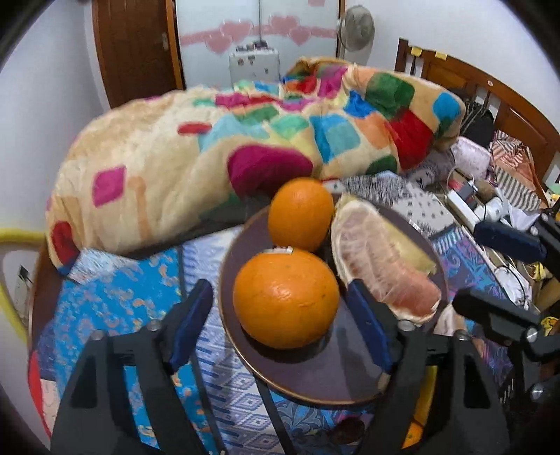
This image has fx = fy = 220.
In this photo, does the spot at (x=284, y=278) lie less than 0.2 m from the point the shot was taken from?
yes
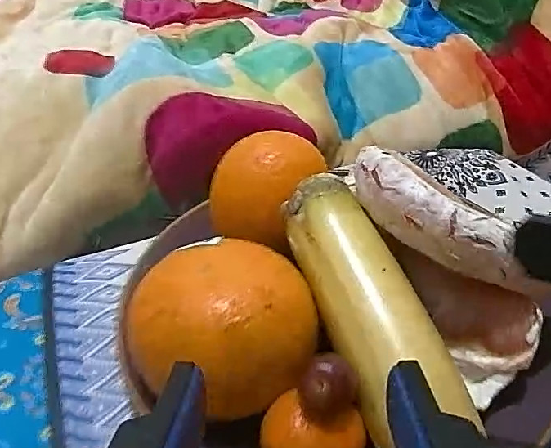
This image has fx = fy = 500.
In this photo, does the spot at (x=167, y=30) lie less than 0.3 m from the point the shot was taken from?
no
